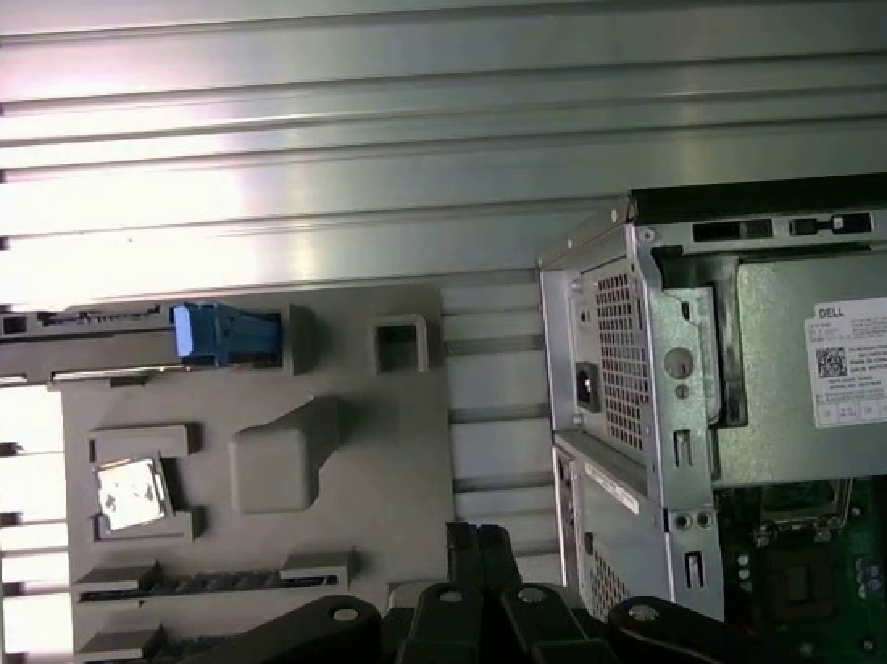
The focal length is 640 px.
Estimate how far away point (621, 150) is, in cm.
38.0
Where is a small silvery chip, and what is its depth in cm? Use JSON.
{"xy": [134, 500], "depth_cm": 34.4}
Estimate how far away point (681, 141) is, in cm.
38.1
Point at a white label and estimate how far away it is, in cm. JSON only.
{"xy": [882, 355], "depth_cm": 21.8}
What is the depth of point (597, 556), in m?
0.284
